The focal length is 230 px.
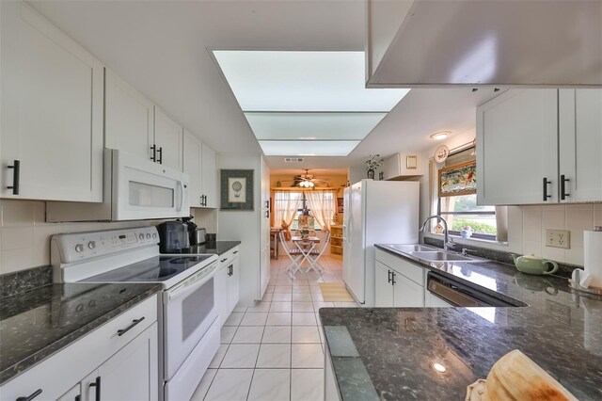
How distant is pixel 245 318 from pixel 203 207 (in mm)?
1380

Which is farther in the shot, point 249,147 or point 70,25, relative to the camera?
point 249,147

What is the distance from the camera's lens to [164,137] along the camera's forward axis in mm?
1792

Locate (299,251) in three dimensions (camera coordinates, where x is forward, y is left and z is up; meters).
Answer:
(4.55, 0.03, -1.03)

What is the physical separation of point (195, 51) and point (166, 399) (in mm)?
1816

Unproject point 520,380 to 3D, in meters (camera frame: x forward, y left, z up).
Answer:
(0.33, -0.33, -0.27)

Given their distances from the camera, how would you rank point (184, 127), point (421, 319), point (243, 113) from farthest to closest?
point (184, 127)
point (243, 113)
point (421, 319)

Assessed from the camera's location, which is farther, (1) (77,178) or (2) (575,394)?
(1) (77,178)

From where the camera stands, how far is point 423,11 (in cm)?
46

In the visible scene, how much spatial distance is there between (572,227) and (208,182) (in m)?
3.11

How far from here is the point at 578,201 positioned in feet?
3.65

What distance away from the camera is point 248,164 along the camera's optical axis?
2998 mm

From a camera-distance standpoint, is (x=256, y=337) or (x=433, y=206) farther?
(x=433, y=206)

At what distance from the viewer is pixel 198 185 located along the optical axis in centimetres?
243

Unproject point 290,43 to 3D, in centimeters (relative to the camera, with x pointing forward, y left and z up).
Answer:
(105, 5, 73)

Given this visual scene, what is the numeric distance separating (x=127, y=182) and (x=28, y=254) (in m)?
0.57

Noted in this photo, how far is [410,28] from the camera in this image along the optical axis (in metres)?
0.49

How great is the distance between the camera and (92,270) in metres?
1.34

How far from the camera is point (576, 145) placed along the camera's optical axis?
1114 millimetres

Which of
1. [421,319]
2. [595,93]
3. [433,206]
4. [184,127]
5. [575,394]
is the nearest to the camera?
[575,394]

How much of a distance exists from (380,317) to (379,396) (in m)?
0.39

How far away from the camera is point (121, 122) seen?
1334mm

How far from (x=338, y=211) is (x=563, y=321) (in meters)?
5.17
